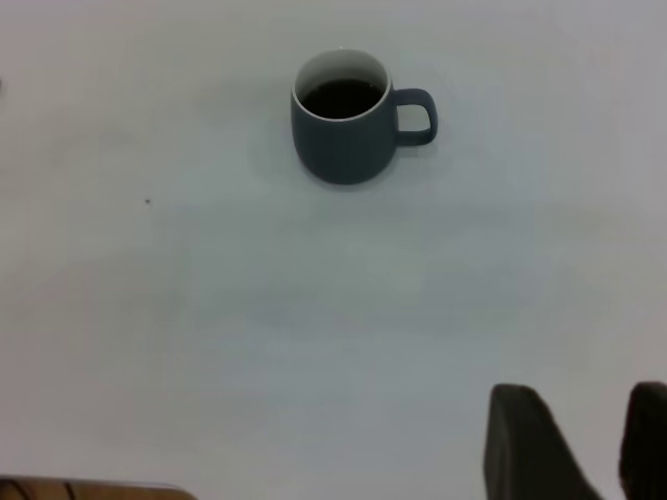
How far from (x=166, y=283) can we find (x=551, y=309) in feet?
1.049

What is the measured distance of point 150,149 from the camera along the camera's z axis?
2.010 ft

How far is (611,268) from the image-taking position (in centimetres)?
52.9

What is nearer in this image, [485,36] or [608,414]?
[608,414]

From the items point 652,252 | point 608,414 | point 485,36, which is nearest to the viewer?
point 608,414

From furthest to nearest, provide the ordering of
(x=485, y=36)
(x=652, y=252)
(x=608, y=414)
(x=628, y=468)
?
(x=485, y=36)
(x=652, y=252)
(x=608, y=414)
(x=628, y=468)

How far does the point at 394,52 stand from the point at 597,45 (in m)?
0.207

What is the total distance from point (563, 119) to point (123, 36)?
464 mm

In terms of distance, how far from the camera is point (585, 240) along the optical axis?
0.543 meters

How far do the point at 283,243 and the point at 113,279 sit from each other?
14.9 cm

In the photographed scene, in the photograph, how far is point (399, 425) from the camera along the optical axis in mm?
474

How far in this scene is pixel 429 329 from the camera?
1.672 ft

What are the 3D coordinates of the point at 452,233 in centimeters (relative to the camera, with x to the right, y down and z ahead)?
(10.9, -1.9, 55.2)

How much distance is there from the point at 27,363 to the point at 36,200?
6.29 inches

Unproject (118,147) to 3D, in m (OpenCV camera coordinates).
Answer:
(-0.202, -0.104, 0.615)

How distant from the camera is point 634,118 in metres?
0.606

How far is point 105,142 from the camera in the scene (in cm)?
62.0

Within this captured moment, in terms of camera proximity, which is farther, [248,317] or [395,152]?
[395,152]

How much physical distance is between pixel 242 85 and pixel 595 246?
37.1 centimetres

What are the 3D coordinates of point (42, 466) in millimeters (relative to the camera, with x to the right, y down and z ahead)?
(-211, 156, 472)

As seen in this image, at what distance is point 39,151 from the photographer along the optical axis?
618mm

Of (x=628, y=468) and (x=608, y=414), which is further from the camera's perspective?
(x=608, y=414)

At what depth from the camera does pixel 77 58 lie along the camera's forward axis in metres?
0.675
